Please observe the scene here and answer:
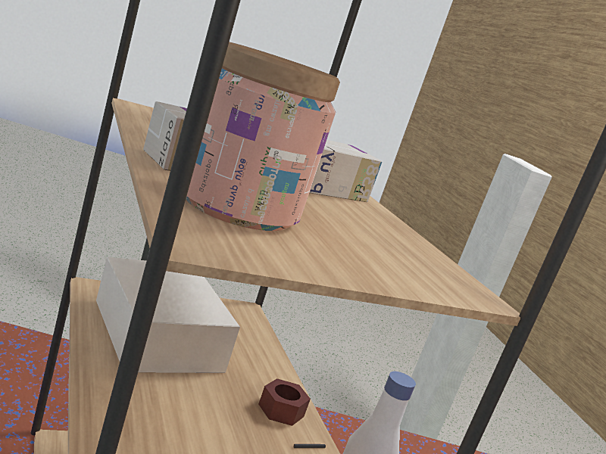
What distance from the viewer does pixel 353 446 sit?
2.289 ft

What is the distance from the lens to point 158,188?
0.403 metres

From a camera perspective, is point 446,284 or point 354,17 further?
point 354,17

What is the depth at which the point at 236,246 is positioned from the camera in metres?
0.346

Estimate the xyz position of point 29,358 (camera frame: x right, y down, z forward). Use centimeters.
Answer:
(-38.9, 18.7, 90.5)

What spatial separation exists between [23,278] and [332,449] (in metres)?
2.358

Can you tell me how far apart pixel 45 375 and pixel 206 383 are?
0.258 metres

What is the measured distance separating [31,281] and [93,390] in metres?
2.274

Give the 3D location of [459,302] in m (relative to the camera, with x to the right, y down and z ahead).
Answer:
(0.093, 0.045, 0.376)

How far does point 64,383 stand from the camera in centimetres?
87.6

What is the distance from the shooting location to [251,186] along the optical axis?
1.207 ft

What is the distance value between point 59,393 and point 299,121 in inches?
25.68

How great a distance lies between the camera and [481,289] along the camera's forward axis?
415mm

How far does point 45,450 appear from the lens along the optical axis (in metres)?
0.738

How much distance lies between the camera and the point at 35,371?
0.881 metres

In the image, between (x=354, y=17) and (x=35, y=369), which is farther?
(x=35, y=369)
